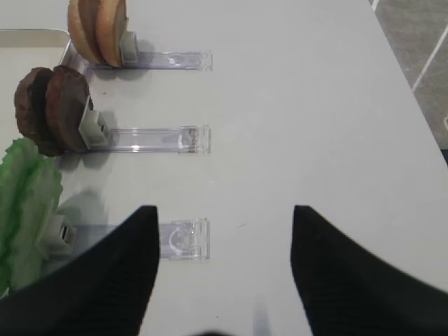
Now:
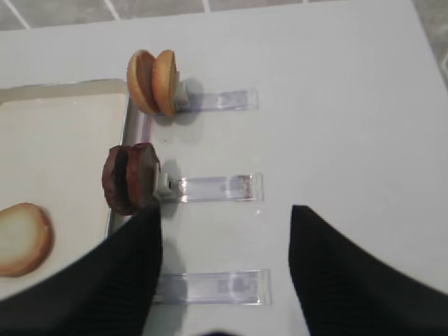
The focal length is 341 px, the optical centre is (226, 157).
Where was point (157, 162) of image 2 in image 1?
[90, 101]
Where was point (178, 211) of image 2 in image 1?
[108, 160]
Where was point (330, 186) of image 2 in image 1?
[283, 142]
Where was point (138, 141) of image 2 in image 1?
hidden
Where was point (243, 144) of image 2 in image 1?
[192, 100]
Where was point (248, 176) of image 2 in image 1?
[194, 128]
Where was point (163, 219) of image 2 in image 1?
[89, 167]
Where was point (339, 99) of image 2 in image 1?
[294, 68]
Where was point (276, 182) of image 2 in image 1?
[224, 136]
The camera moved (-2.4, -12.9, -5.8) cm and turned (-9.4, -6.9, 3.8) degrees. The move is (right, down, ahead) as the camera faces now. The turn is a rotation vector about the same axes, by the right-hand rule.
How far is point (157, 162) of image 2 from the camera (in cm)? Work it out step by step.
Same point in image 1: (90, 101)
Lens distortion: small
Without the rotation = (90, 101) rotated by (9.4, 6.9, -3.8) degrees = (126, 53)
Shift in y = 53 - 162 = -109 px
Pixels from centre = 53 - 157 = -104 px
Depth = (focal length * move down - pixels from centre * move ahead) / shift = (341 * (-12.9) - (-104) * (-5.8)) / (-109) = (-4398.9 - 603.2) / (-109) = -5002.1 / (-109) = 45.9 cm
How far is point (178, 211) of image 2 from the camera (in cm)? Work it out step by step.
Same point in image 1: (108, 160)
Lens distortion: small
Without the rotation = (108, 160) rotated by (9.4, 6.9, -3.8) degrees = (150, 111)
Shift in y = 111 - 211 = -100 px
Pixels from centre = 111 - 157 = -46 px
Depth = (focal length * move down - pixels from centre * move ahead) / shift = (341 * (-12.9) - (-46) * (-5.8)) / (-100) = (-4398.9 - 266.8) / (-100) = -4665.7 / (-100) = 46.7 cm
